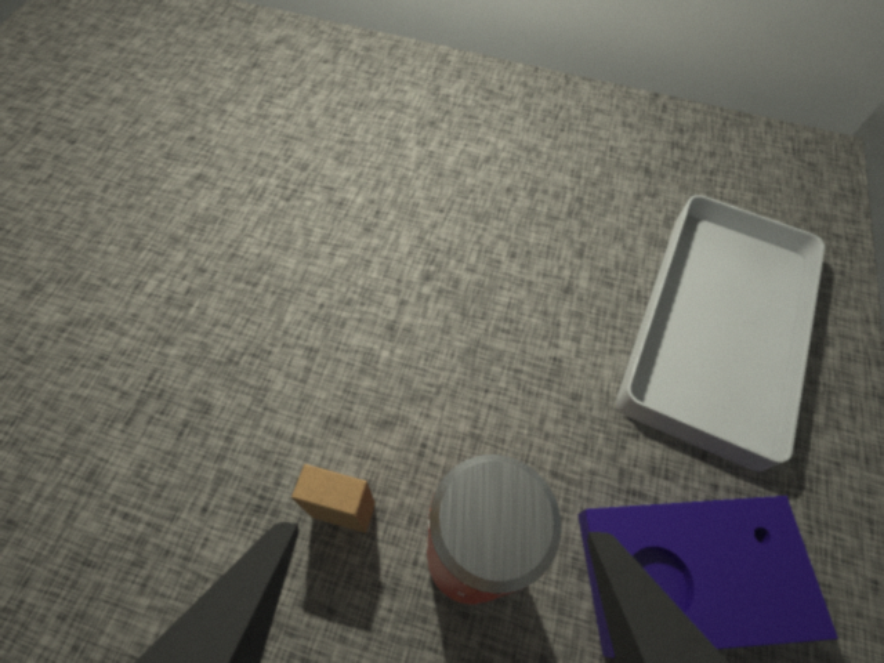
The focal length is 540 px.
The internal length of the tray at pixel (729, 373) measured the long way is 197 millimeters.
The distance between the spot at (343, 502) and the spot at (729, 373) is 288 millimeters.
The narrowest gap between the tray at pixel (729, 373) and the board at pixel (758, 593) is 20 millimeters.
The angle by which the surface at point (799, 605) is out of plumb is 90 deg.
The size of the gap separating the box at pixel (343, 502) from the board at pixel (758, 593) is 128 millimeters.
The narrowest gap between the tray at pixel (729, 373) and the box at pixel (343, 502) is 178 millimeters.
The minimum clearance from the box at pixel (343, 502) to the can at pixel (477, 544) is 39 millimeters.
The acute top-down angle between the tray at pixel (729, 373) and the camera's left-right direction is 65 deg.
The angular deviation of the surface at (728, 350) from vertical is 90 deg.
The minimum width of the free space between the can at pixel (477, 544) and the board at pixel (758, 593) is 44 millimeters.
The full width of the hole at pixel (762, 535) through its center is 10 millimeters.
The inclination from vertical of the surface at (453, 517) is 90 deg.
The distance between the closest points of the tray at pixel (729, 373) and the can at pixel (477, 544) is 116 millimeters.
